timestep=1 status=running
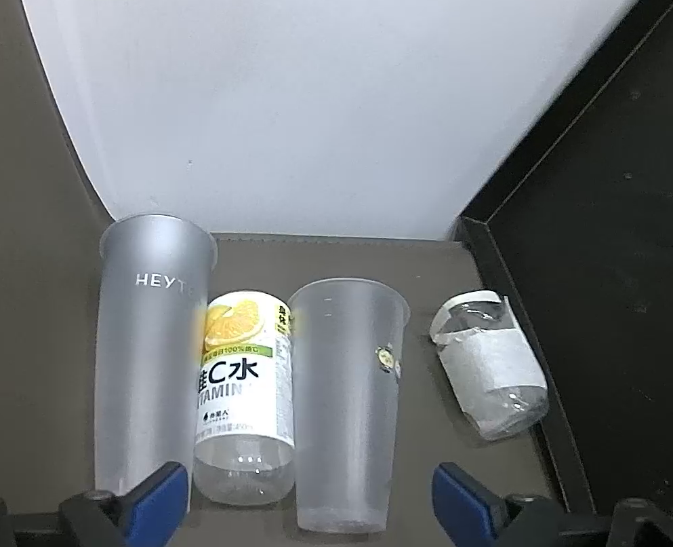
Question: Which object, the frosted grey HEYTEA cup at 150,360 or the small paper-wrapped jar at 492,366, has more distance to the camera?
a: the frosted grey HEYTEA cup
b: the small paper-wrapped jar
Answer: b: the small paper-wrapped jar

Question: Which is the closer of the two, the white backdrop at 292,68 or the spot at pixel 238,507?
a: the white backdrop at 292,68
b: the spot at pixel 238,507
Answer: b: the spot at pixel 238,507

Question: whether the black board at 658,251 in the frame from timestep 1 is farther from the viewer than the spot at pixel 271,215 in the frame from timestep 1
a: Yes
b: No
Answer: b: No

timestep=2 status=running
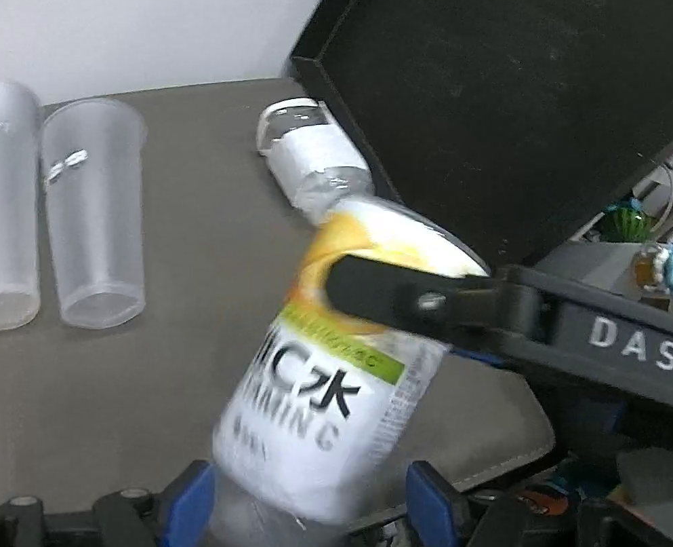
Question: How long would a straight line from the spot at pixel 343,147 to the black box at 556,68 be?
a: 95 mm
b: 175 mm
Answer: b: 175 mm

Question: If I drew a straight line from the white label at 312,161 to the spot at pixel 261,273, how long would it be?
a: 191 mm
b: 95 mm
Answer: b: 95 mm

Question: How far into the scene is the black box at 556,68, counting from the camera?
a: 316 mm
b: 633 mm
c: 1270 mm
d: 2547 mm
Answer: a: 316 mm

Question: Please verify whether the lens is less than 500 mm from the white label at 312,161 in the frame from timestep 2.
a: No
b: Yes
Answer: b: Yes

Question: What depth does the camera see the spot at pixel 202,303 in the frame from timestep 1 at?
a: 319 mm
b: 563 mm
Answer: a: 319 mm

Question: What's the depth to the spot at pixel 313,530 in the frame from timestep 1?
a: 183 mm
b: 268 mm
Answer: b: 268 mm

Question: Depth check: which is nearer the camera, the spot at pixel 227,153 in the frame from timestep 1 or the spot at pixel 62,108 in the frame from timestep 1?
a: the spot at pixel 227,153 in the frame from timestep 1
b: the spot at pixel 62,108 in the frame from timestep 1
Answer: b: the spot at pixel 62,108 in the frame from timestep 1

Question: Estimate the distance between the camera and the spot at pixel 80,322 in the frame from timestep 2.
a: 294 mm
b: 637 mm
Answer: a: 294 mm

